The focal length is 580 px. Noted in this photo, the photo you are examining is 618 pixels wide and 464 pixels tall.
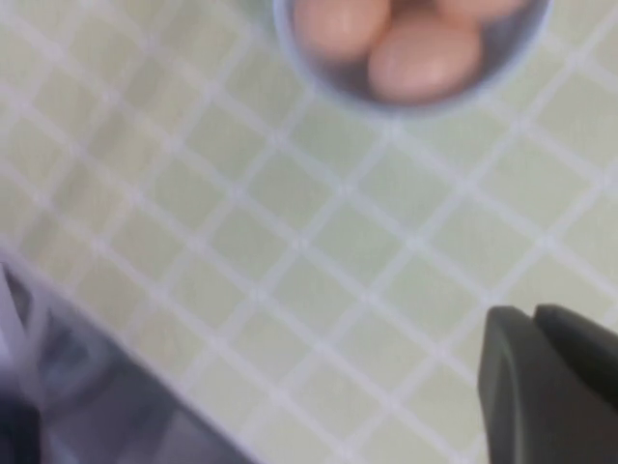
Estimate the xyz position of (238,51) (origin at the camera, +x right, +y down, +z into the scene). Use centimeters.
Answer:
(-3.4, -10.3, 32.4)

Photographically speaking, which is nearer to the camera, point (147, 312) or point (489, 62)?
point (489, 62)

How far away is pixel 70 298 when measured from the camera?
36.5cm

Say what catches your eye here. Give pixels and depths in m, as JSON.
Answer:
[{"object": "bowl", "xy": [339, 89], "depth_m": 0.277}]

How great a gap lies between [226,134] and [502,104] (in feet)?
0.484

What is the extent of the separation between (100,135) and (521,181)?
239 millimetres

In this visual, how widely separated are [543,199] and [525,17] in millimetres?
88

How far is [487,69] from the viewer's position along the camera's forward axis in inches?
10.15

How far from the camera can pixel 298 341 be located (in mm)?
330

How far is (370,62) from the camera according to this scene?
27.5cm

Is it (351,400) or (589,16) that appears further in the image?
(351,400)

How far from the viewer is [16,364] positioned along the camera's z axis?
1.240 feet

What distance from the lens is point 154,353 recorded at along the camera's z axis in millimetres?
353

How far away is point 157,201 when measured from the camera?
345 millimetres

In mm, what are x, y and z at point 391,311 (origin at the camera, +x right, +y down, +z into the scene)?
(49, 40, 314)

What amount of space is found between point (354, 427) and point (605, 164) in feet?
0.613

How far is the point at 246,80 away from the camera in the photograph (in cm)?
32.5
